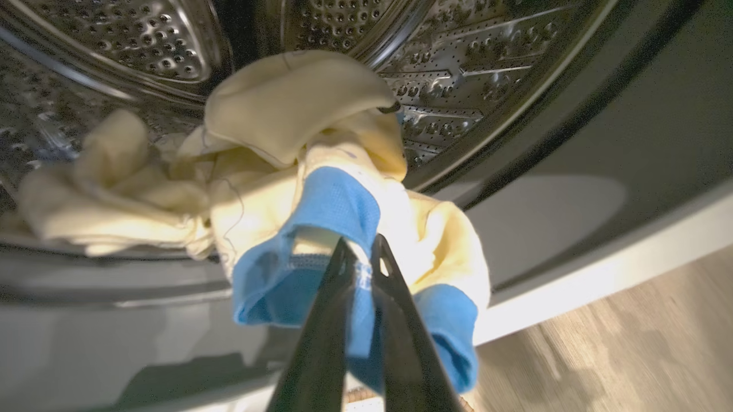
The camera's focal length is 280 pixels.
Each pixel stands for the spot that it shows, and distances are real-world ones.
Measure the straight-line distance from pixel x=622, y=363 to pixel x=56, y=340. I get 84.3 cm.
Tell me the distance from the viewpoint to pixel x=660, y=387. The depth is 53.3 cm.
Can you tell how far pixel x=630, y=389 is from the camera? Estimated at 52.3 cm.
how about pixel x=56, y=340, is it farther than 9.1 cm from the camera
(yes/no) yes
